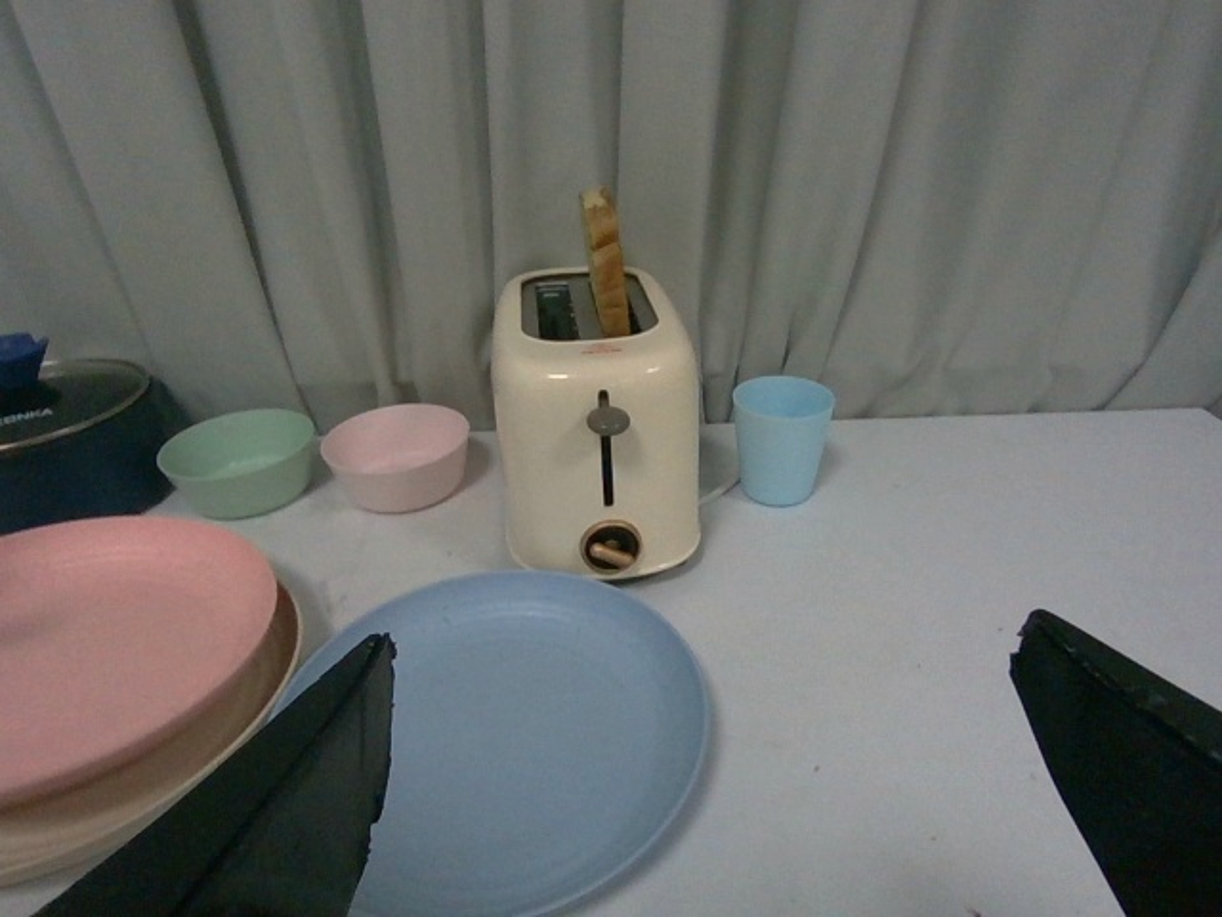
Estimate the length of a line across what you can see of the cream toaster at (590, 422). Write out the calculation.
Actual span ≈ 12.4 cm
Endpoints: (496, 428), (697, 417)
Span in the image = sqrt((697 - 496)^2 + (428 - 417)^2) = 201 px
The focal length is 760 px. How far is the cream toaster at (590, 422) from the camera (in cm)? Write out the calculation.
Depth = focal length * actual span / span in the image = 760 * 12.4 / 201 = 46.9 cm
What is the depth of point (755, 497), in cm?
60.4
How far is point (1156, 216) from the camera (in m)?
0.61
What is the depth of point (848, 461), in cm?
65.7
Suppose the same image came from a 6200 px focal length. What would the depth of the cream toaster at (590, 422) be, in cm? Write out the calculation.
Depth = focal length * actual span / span in the image = 6200 * 12.4 / 201 = 382.5 cm
